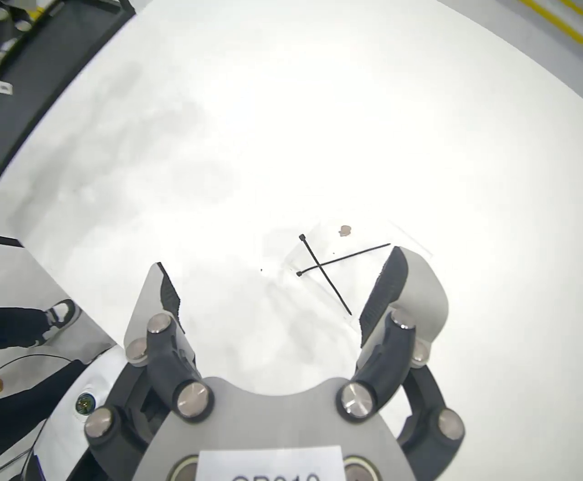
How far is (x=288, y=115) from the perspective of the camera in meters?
0.27

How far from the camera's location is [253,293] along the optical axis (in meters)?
0.23

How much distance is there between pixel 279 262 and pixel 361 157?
153 mm

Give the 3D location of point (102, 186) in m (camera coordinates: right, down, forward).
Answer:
(-0.209, -0.059, 0.253)

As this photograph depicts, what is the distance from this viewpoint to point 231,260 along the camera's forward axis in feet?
0.78

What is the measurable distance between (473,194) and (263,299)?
261 mm

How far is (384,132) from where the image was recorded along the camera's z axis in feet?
0.84

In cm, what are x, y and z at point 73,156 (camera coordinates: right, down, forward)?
(-25.5, -9.9, 26.0)

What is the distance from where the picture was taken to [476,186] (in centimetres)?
24.0

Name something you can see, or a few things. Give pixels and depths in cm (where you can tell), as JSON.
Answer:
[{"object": "matte white table", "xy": [273, 114], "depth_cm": 26.6}, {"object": "clear plastic sheet", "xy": [360, 273]}]

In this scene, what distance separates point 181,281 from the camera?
0.23 m

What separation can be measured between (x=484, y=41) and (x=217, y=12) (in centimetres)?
36.9

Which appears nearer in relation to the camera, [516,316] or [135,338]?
[135,338]

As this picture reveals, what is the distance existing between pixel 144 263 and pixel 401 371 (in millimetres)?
253

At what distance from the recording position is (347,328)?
0.724ft

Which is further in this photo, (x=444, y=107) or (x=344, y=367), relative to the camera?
(x=444, y=107)

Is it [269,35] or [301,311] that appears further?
[269,35]

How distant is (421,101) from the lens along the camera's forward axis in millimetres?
257
